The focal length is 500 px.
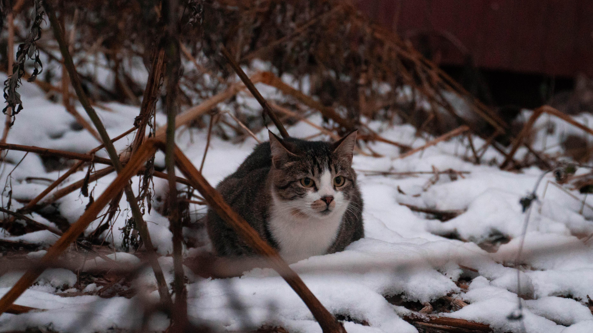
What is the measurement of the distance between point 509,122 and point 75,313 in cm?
544

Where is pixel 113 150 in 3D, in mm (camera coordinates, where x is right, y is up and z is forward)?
(-508, 46, 1453)

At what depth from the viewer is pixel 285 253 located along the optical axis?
2345mm

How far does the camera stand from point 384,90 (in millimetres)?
5411

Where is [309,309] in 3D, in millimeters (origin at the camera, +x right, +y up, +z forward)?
(37, -386, 1349)

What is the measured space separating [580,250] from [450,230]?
139 cm

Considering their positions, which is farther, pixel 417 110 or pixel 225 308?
pixel 417 110

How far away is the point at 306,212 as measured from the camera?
232 centimetres

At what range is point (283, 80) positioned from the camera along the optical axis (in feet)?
17.3

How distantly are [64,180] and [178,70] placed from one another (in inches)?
61.1

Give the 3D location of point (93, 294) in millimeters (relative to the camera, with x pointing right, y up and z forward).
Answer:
(-736, -466, 1887)

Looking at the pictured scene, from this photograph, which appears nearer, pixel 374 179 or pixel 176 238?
pixel 176 238

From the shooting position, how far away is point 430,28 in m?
6.38

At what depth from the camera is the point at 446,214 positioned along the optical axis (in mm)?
3027

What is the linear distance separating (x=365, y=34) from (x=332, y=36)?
0.26 meters

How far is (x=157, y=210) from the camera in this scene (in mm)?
2817

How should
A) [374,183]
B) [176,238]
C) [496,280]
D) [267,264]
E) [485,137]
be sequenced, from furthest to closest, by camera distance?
[485,137] > [374,183] > [496,280] > [267,264] > [176,238]

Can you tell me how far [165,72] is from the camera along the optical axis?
1.64 metres

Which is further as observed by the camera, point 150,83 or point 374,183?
point 374,183

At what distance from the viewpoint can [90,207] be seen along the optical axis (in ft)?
4.42

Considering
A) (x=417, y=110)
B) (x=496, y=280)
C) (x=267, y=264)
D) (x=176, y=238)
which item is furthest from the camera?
(x=417, y=110)

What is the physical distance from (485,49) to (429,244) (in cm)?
482

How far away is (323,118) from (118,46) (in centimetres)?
205
